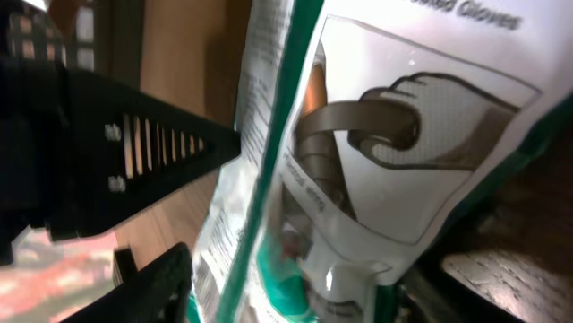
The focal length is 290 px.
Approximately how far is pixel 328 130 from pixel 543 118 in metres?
0.053

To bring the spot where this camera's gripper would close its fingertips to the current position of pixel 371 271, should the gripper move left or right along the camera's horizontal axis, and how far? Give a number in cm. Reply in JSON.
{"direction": "right", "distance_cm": 2.5}

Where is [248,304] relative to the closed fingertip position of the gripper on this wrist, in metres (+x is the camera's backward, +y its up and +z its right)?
(-0.037, -0.031, -0.016)

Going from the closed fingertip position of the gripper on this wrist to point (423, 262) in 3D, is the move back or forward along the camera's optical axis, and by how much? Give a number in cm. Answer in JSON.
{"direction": "back", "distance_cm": 1.8}

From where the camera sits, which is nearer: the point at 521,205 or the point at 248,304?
the point at 521,205

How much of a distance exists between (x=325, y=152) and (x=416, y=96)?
31mm

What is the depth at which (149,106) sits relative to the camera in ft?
0.406

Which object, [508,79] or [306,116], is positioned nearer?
[508,79]

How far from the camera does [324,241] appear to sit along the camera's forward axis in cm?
9.2

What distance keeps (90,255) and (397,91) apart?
0.995 meters

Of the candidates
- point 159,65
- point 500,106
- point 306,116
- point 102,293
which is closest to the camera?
point 500,106

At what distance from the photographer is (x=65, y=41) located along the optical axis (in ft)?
0.867

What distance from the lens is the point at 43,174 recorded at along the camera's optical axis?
99mm

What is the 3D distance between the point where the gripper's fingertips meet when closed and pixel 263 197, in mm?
34

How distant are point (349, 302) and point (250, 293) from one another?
0.190 feet

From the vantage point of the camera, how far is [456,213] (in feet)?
0.245

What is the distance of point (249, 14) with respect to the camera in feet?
0.504

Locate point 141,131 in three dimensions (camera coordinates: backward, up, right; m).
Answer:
(-0.126, 0.013, -0.062)

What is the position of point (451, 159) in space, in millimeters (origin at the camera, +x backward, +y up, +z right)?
(-72, 0, 42)

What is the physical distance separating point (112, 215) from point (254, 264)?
0.062 meters

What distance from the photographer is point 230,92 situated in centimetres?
17.3

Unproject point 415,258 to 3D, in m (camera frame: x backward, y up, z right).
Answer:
(-0.078, -0.027, 0.036)

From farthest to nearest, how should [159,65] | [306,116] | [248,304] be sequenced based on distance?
[159,65]
[248,304]
[306,116]

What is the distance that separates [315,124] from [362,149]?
0.020 metres

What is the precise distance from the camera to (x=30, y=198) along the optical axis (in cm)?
9.5

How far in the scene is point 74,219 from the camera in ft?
0.357

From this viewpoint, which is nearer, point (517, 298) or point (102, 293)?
point (517, 298)
